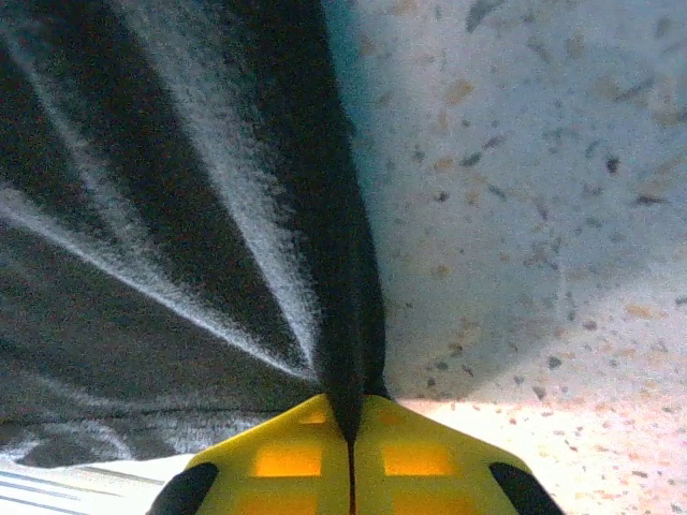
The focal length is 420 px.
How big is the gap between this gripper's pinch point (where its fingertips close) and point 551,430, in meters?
0.045

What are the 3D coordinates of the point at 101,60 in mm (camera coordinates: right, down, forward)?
(-36, -30, 61)

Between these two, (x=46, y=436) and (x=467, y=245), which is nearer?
(x=467, y=245)

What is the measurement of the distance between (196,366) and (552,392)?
0.270 feet

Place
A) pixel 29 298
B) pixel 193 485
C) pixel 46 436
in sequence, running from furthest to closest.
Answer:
pixel 46 436
pixel 29 298
pixel 193 485

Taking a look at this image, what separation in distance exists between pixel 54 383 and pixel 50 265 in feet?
0.184

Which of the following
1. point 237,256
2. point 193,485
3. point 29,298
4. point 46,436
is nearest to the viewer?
point 193,485

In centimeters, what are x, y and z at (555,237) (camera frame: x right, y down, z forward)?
(3.1, -0.4, 6.1)

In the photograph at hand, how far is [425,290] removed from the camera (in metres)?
0.073

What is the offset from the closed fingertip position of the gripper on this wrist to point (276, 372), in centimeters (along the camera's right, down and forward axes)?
(-1.8, -0.9, 0.6)

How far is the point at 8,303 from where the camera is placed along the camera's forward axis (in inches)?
4.13

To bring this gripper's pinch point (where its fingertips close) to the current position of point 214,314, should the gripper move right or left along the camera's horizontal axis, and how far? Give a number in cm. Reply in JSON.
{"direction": "left", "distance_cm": 2.9}

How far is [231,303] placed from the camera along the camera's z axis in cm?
8.6

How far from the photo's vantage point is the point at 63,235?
0.270 feet

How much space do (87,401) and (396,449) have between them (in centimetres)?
11.0

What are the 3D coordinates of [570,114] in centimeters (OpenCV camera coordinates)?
(2.7, -1.8, 5.0)

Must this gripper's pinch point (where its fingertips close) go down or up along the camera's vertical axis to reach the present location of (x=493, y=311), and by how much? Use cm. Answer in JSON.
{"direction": "up", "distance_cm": 2.6}

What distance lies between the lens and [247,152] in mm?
61

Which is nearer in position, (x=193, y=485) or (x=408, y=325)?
(x=193, y=485)

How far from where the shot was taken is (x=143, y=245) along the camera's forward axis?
7.8 cm

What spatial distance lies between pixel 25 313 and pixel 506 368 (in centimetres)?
11.7

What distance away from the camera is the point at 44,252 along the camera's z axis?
0.299 ft

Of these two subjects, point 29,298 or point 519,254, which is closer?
point 519,254

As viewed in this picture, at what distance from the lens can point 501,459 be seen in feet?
0.207

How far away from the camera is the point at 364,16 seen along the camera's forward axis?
48 millimetres
